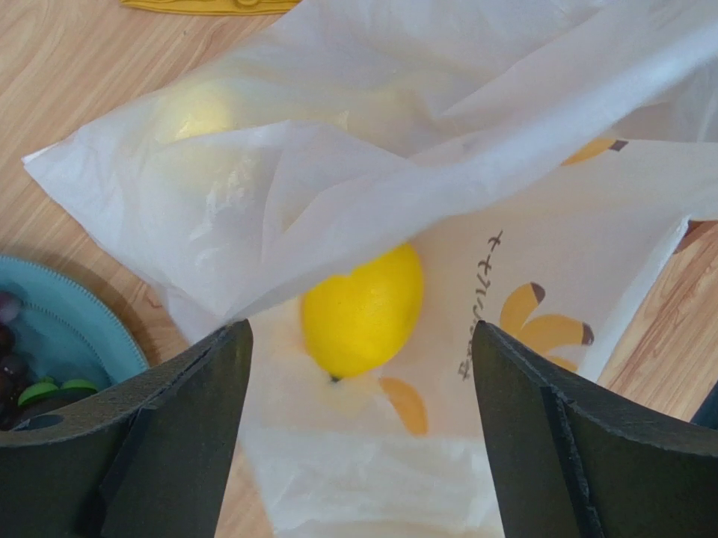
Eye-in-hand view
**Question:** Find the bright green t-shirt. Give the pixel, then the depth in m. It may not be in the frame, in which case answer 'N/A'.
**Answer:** N/A

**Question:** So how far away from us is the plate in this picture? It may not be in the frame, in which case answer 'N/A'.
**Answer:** 0.313 meters

